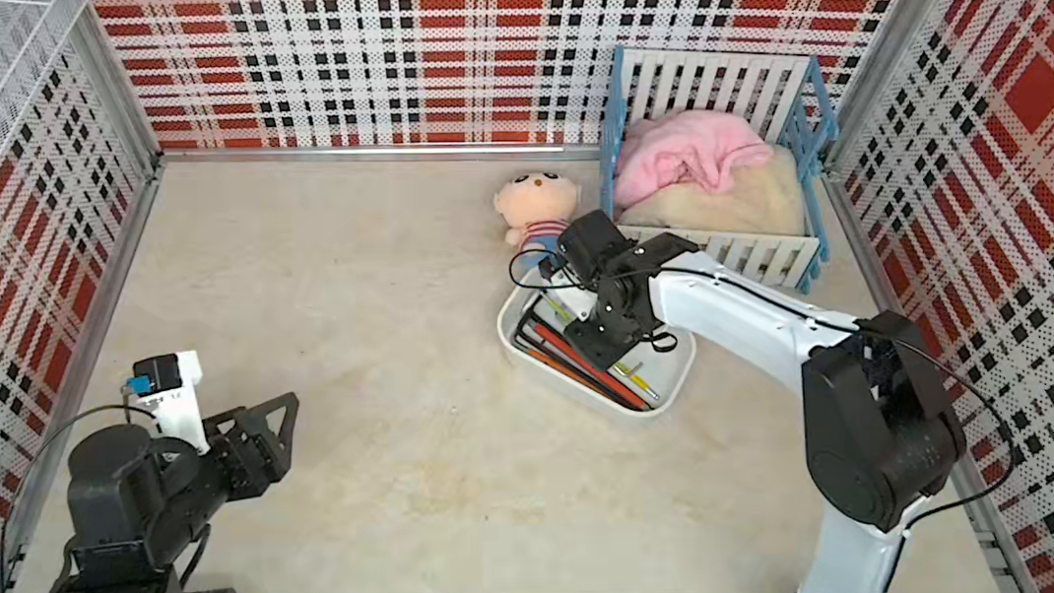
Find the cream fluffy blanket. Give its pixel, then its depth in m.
(660, 155), 1.021 m
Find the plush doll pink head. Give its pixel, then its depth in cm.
(541, 197), 106.7 cm
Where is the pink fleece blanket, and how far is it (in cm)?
(661, 147), 100.9 cm
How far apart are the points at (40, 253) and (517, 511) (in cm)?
71.8
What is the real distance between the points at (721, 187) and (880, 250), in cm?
34.7
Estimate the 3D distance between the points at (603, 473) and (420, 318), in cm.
32.4
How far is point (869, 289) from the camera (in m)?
1.069
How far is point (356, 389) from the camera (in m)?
0.967
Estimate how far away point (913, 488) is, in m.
0.497
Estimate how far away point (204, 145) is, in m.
1.274
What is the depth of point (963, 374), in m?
0.963
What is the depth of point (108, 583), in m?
0.501
